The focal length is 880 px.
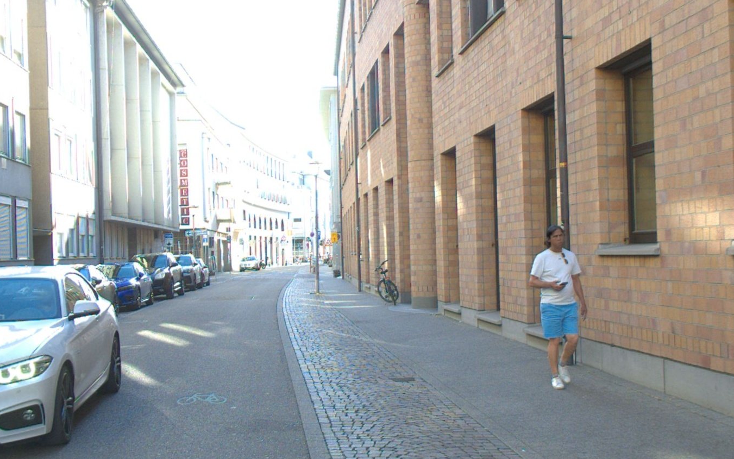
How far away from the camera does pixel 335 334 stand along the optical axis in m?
16.3

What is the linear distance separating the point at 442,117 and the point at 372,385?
33.2 ft

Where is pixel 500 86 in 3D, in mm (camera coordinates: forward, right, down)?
(14863, 2237, -2293)

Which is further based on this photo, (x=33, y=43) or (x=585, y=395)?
(x=33, y=43)

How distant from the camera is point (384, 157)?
2695 cm

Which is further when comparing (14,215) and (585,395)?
(14,215)

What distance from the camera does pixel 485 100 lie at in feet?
51.9

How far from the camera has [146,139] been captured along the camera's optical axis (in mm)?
46929

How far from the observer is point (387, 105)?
27001 millimetres

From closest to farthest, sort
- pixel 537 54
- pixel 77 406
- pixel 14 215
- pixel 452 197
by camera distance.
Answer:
1. pixel 77 406
2. pixel 537 54
3. pixel 452 197
4. pixel 14 215

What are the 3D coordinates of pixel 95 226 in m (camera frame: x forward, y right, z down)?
(34.87, -10.84, -0.10)

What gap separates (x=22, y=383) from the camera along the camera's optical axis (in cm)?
673

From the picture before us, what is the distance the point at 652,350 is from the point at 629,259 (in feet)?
3.40

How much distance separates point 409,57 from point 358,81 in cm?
1148

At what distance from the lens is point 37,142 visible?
94.1ft

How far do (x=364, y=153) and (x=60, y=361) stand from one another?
26.0 meters

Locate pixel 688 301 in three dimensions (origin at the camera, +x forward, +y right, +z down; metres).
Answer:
(8.54, 3.12, 0.66)

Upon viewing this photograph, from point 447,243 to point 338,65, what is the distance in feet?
111

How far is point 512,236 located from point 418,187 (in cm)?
794

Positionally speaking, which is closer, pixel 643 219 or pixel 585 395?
pixel 585 395

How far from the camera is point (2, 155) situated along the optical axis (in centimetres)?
2359

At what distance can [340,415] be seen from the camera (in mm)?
8466

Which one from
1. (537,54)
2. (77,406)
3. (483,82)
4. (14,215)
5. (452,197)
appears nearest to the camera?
(77,406)
